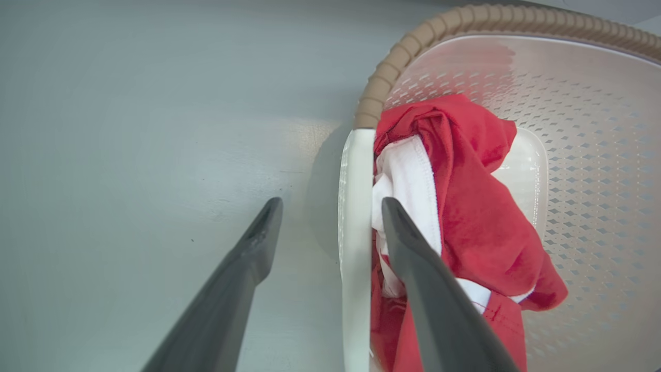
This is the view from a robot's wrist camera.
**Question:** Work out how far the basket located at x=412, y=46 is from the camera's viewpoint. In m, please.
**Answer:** Around 0.097 m.

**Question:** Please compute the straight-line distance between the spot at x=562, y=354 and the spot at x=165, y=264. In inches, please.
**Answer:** Around 13.4 in.

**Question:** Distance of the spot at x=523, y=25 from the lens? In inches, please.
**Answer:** Roughly 4.4 in.

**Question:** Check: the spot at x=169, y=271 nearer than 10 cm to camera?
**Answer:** nope

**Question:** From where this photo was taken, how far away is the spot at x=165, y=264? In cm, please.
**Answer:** 21.9 cm or so.

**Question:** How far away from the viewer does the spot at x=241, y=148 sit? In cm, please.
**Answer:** Close to 23.4 cm.

